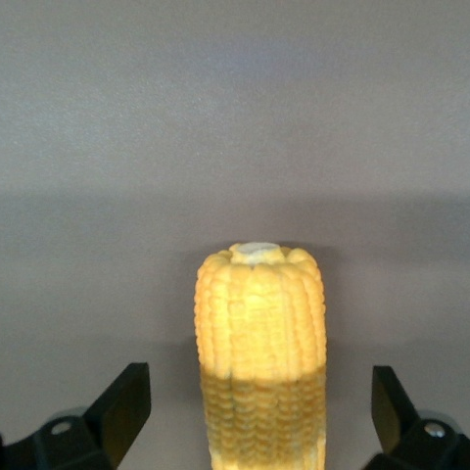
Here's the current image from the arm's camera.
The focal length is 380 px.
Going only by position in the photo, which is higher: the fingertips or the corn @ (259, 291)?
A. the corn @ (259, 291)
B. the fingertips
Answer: A. the corn @ (259, 291)
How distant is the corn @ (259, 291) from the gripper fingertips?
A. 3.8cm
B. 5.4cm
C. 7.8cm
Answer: B. 5.4cm
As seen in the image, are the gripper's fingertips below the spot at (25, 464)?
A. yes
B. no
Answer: B. no
